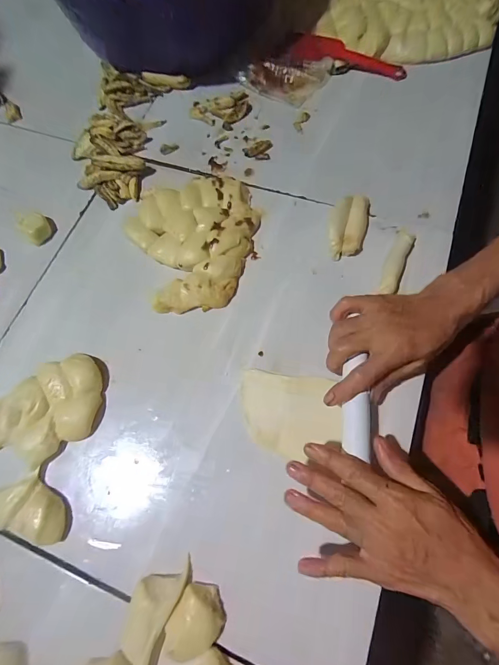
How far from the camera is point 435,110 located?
508 mm

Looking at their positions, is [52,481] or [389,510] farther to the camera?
[52,481]

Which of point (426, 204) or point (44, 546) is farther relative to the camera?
point (426, 204)

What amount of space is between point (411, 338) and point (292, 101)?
0.449 m

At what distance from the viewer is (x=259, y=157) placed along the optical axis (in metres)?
0.482

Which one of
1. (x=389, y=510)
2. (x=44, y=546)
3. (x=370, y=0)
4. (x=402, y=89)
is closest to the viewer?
(x=389, y=510)

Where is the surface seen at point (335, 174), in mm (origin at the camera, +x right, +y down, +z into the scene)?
(147, -271, 557)

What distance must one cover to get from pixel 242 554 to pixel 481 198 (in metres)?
0.688

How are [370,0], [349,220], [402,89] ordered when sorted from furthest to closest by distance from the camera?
[370,0]
[402,89]
[349,220]

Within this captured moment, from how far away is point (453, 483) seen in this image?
0.352 meters

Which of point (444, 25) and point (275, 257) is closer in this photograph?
point (275, 257)

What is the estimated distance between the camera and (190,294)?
0.394 metres

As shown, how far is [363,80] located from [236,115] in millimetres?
216

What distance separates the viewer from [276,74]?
53.0cm

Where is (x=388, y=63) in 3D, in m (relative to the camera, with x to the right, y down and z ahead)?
(0.224, -0.435, 0.525)

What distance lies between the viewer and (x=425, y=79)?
1.705 feet

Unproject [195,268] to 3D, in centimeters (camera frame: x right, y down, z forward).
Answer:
(-6.7, -7.9, 40.0)

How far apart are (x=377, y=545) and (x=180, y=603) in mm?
179

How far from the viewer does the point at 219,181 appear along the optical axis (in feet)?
1.486

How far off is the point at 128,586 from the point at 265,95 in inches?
26.62

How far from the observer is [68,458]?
0.355m

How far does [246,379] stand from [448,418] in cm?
22.9

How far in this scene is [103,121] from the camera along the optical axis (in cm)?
50.2
